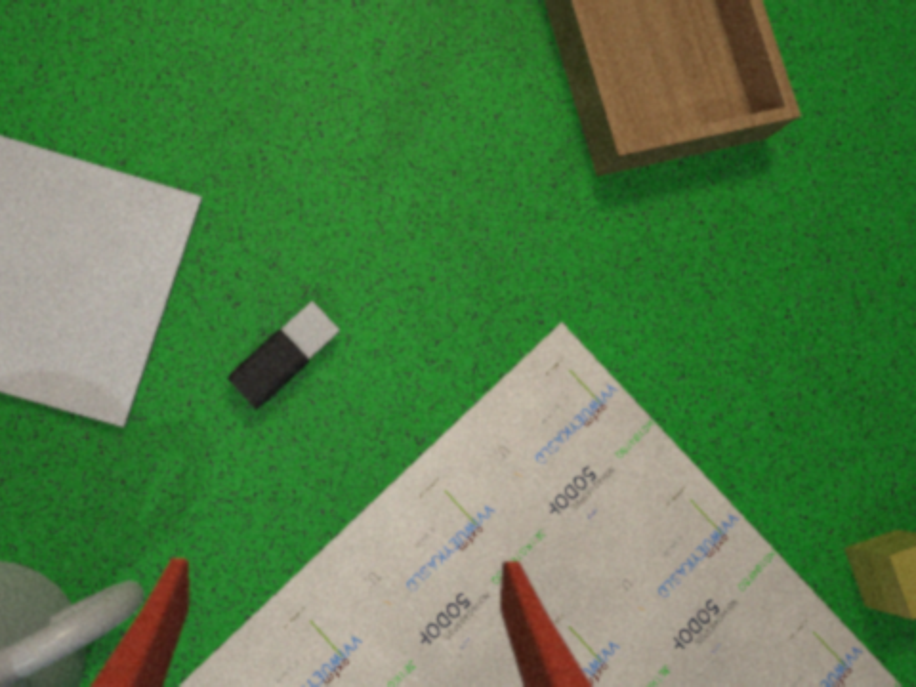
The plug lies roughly 15.7 cm from the fingertips.
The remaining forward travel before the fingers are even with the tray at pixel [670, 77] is 22.3 cm.
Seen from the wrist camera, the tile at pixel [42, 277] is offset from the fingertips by 12.1 cm left.
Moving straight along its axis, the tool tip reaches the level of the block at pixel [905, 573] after 12.5 cm.
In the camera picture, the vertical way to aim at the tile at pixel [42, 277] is up.
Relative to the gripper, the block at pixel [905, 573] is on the right.
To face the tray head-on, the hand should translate 14.4 cm right and 11.3 cm up.
